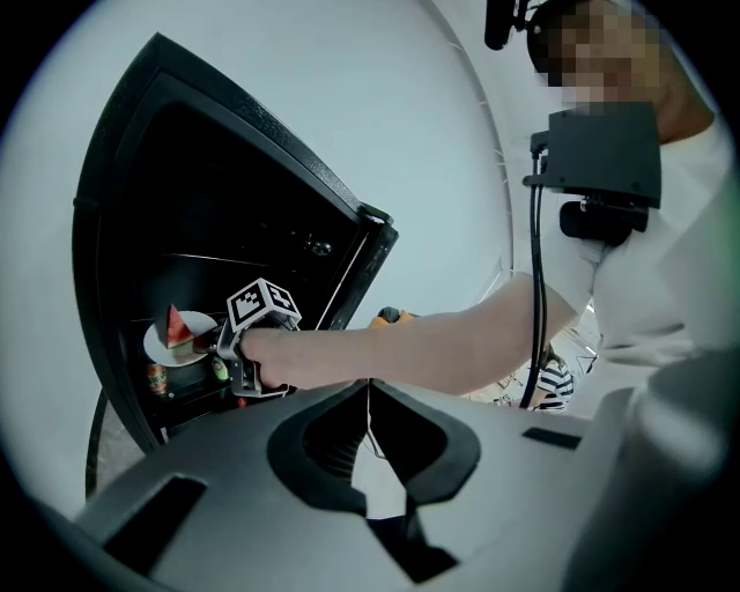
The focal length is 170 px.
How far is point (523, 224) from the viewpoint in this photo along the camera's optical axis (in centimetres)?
223.4

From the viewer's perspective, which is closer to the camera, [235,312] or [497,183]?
[235,312]

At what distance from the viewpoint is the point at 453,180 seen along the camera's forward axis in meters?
1.217

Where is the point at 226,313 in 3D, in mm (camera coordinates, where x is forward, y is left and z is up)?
(401, 400, -52)

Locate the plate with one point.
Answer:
[156,346]

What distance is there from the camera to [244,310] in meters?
0.209

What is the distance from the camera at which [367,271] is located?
34.9 cm

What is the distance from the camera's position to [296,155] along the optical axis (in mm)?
140

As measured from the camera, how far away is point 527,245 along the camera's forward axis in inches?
99.49

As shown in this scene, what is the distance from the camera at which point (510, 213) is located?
2.129 meters

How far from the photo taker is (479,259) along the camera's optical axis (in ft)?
7.430

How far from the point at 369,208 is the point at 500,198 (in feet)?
8.050

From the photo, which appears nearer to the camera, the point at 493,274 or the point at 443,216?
the point at 443,216

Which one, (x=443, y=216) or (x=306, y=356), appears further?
(x=443, y=216)

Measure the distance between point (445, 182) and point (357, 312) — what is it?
4.187 ft

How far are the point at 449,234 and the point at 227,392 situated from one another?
188.4 cm

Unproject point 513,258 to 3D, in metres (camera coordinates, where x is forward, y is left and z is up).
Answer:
(3.140, -3.123, 0.804)

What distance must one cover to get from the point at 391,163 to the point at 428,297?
56.69 inches
